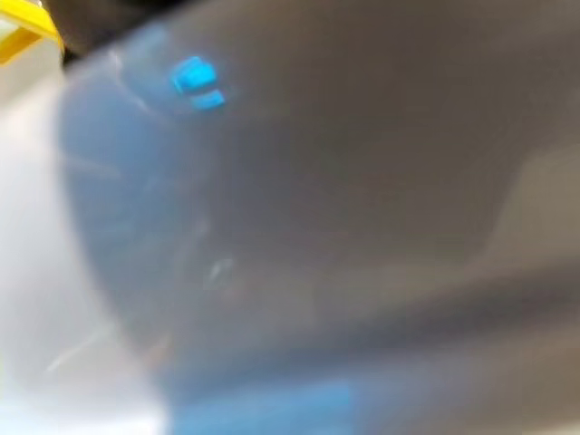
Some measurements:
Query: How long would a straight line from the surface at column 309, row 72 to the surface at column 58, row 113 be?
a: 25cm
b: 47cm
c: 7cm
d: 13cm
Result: d: 13cm
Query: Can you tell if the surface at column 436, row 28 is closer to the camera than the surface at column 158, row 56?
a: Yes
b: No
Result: a: Yes
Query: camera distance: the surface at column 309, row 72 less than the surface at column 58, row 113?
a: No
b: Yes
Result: b: Yes
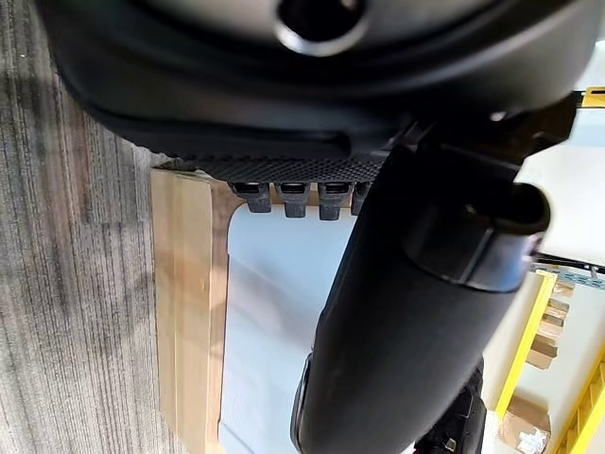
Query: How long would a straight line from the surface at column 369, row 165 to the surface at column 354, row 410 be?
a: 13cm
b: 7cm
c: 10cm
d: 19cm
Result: b: 7cm
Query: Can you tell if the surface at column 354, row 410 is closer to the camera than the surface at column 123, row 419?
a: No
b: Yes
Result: b: Yes
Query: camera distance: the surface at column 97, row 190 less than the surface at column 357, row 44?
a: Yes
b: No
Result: b: No
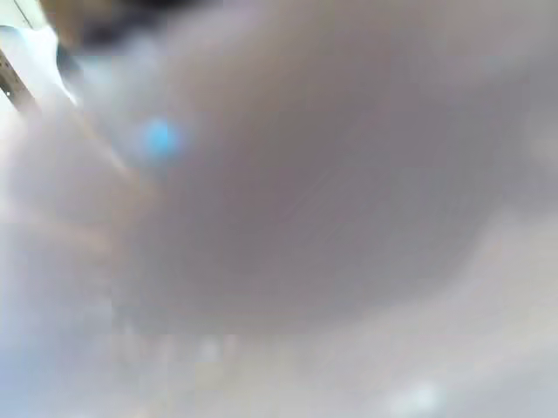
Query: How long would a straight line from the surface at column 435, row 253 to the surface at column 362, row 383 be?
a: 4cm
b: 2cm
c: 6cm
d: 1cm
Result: c: 6cm
